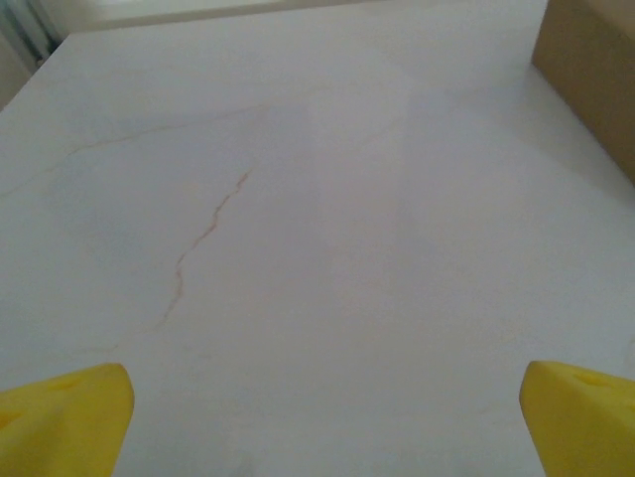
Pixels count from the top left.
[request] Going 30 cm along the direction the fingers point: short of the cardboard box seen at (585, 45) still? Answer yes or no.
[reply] No.
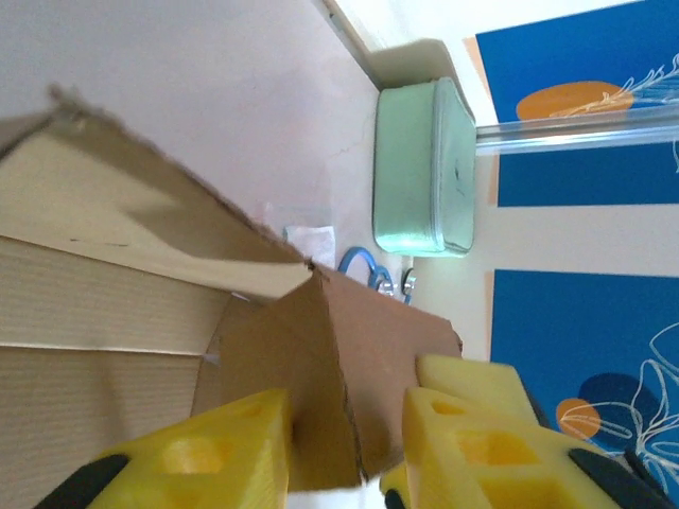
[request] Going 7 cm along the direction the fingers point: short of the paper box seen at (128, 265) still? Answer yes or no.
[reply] Yes.
